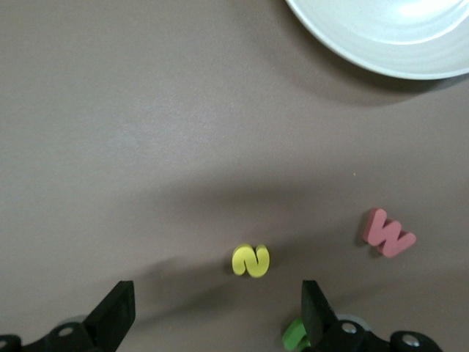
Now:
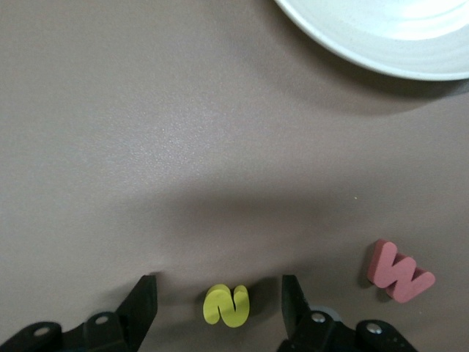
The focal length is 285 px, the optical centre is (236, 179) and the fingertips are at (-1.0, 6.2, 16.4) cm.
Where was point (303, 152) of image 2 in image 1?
[313, 136]
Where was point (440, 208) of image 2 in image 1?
[422, 182]
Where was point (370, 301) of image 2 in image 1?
[364, 258]
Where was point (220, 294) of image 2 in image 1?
[245, 251]
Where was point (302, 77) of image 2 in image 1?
[312, 74]
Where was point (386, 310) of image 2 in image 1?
[377, 265]
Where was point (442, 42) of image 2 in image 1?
[427, 46]
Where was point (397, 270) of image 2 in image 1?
[386, 231]
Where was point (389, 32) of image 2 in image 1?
[385, 37]
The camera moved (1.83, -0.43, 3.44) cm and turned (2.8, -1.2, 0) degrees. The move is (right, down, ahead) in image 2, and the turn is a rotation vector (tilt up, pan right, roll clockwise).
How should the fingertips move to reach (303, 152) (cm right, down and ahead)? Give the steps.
Match in image 1: (313, 136)
Lens distortion: small
With the camera's turn undone = (313, 136) rotated by (-2.8, 1.2, 0) degrees = (319, 150)
Shift in x = 319 - 303 = 16 px
Pixels from centre = 319 - 236 = 83 px
Depth = (focal length * move right - pixels from centre * move ahead) / shift = (285 * 1.83 - 83 * 3.44) / 16 = (521.55 - 285.52) / 16 = 236.03 / 16 = 14.8 cm
Right of the camera = (x - centre x) * depth / focal length = (303 - 236) * 14.8 / 285 = 3.5 cm
Down from the camera = (y - centre y) * depth / focal length = (152 - 179) * 14.8 / 285 = -1.4 cm
Offset = (right, down, depth) - fingertips = (3.5, -1.4, 14.8) - (-1.0, 6.2, 16.4) = (4.5, -7.6, -1.6) cm
Would closing now pinch that exact spot? no
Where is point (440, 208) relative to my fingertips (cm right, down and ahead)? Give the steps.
Match in image 1: (422, 182)
Lens distortion: small
With the camera's turn undone = (422, 182) rotated by (-2.8, 1.2, 0) degrees = (431, 196)
Shift in y = 196 - 208 = -12 px
Pixels from centre = 196 - 179 = 17 px
Depth = (focal length * move down - pixels from centre * move ahead) / shift = (285 * (-0.43) - 17 * 3.44) / (-12) = (-122.55 - 58.48) / (-12) = -181.03 / (-12) = 15.1 cm
Right of the camera = (x - centre x) * depth / focal length = (440 - 236) * 15.1 / 285 = 10.8 cm
Down from the camera = (y - centre y) * depth / focal length = (208 - 179) * 15.1 / 285 = 1.5 cm
Offset = (right, down, depth) - fingertips = (10.8, 1.5, 15.1) - (-1.0, 6.2, 16.4) = (11.8, -4.7, -1.3) cm
Would closing now pinch that exact spot? no
